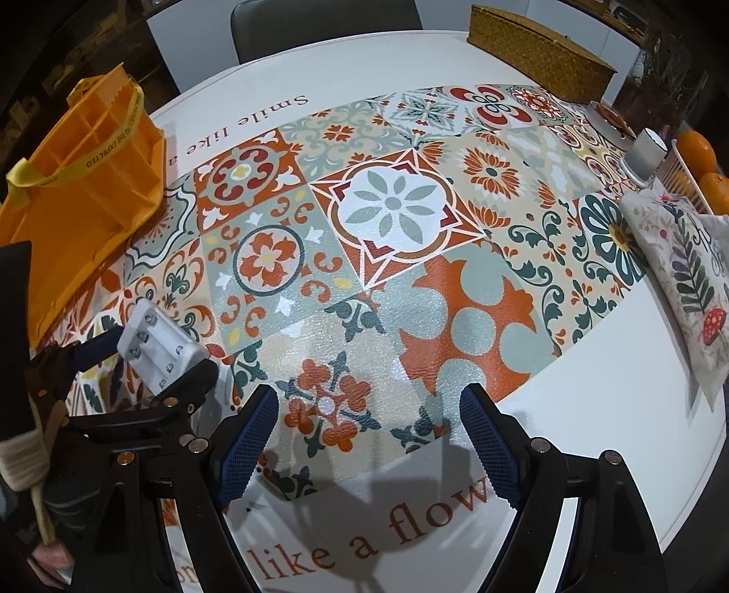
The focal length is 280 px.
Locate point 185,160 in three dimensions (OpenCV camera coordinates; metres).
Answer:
(-0.199, -0.167, 0.223)

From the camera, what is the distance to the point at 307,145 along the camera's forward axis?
8.30 inches

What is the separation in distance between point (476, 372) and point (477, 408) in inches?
2.14

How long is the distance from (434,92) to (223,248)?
0.278 m

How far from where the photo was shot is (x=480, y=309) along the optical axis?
159 mm

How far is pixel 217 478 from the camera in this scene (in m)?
0.063

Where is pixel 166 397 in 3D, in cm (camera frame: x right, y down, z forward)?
(-9.6, 3.9, 10.4)

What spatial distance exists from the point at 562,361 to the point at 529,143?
215mm

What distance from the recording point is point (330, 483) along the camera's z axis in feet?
0.434

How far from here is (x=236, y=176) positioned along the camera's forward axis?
204mm

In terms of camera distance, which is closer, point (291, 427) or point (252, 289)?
point (291, 427)

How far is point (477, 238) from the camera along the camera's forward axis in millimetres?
174

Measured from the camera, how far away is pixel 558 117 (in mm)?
233

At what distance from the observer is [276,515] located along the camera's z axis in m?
0.126

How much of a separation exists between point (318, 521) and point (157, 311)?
0.171 m

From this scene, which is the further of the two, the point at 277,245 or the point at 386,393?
the point at 277,245

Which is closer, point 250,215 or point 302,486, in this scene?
point 302,486
